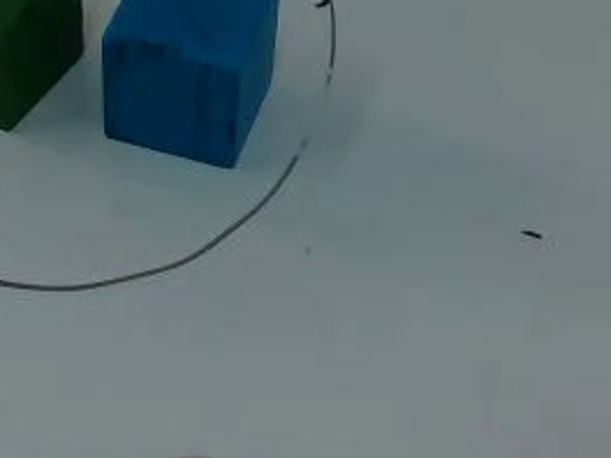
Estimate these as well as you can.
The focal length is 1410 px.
What's the camera depth reading for the point at (221, 329)?
[A] 0.244 metres
[B] 0.459 metres
[C] 0.862 metres
[B] 0.459 metres
Guess how far the point at (149, 19) is from the lens.
[A] 0.143 metres
[B] 0.471 metres
[C] 0.856 metres
[D] 0.259 metres
[B] 0.471 metres
Less than 0.9 metres between the lens and the point at (475, 311)?
[A] Yes
[B] No
[A] Yes
In this picture, how far from the camera is the point at (315, 387)?
[A] 0.825 metres
[B] 0.132 metres
[C] 0.243 metres
[D] 0.448 metres
[D] 0.448 metres
Compute the depth of the point at (186, 246) in camera coordinates.
[A] 0.479 metres
[B] 1.316 metres
[C] 0.671 metres
[D] 0.940 metres
[A] 0.479 metres
